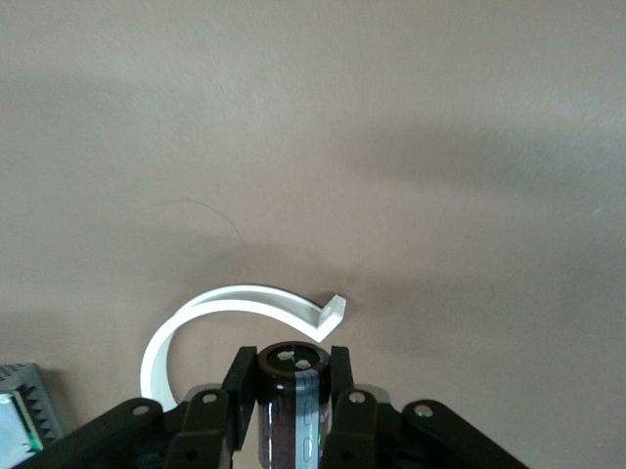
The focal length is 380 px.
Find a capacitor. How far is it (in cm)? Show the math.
Location: (290, 405)
Opposite edges: (258, 405), (325, 405)
Size in pixels = 325 − 258 = 67 px
Actual size ≈ 2.5 cm
Depth = focal length × actual size ÷ size in pixels = 380 × 2.5 ÷ 67 = 14.2 cm
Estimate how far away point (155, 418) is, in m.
0.11
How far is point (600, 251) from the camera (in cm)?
23.3
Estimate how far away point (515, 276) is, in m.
0.24
